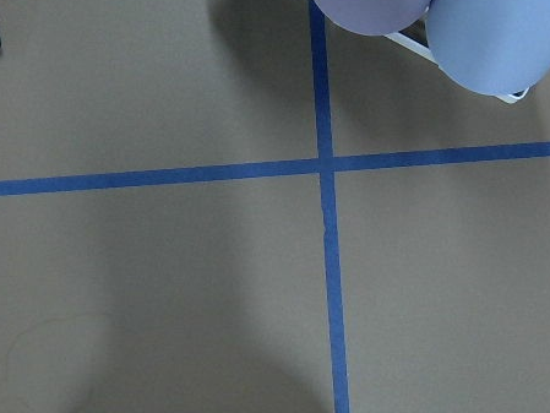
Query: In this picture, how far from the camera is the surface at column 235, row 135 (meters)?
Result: ~0.391m
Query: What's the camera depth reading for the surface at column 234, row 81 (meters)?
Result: ~0.392m
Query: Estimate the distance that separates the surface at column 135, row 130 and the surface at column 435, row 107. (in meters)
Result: ~0.204m
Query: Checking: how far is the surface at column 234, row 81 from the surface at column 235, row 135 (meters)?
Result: ~0.036m
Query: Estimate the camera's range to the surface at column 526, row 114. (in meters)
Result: ~0.372m
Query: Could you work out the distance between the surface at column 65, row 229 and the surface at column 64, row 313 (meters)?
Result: ~0.057m
